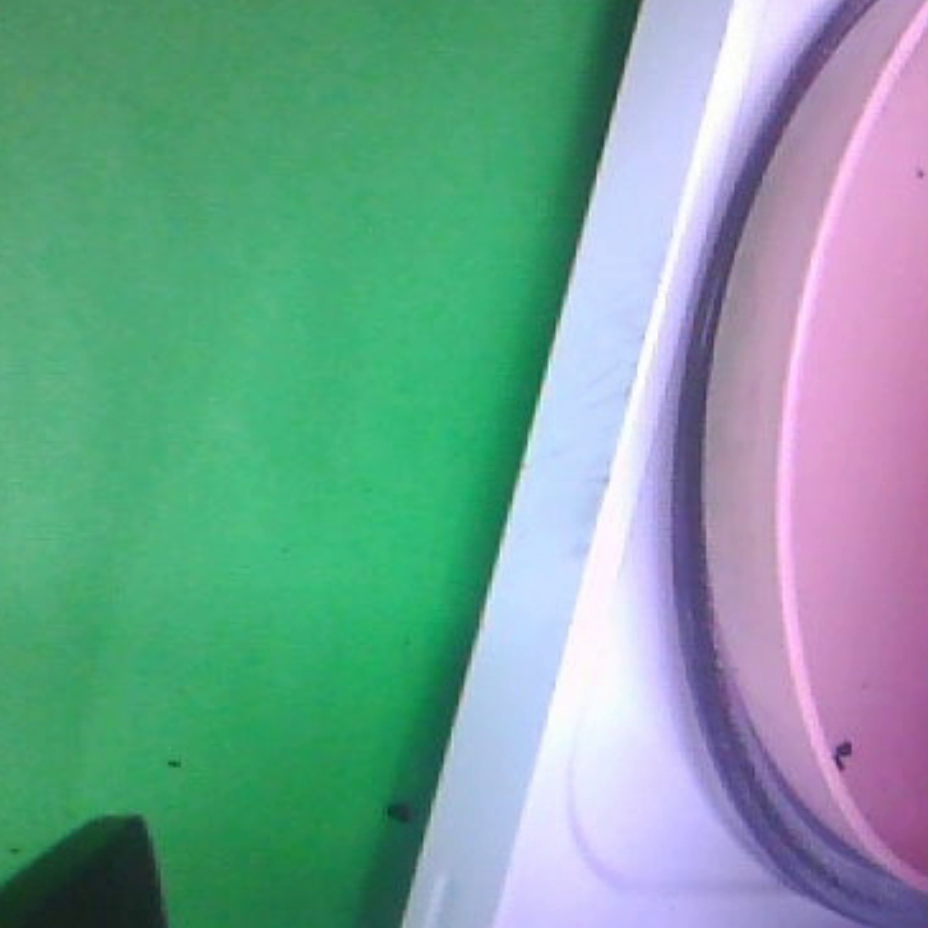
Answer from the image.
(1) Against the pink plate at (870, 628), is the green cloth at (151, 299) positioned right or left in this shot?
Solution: Left
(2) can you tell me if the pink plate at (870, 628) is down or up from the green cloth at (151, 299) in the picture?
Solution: Down
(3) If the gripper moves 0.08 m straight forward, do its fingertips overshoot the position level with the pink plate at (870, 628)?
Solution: No
